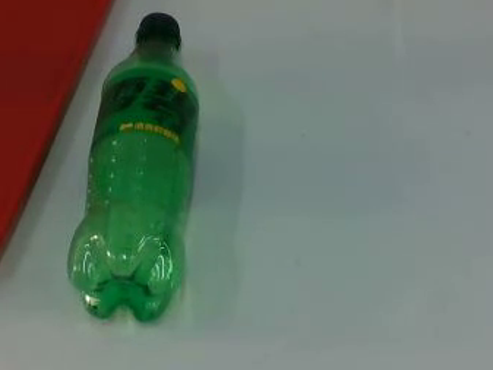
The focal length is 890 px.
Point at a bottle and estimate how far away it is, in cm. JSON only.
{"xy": [126, 252], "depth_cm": 46.1}
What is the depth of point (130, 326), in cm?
48.8
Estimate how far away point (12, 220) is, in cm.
53.5
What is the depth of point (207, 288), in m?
0.505
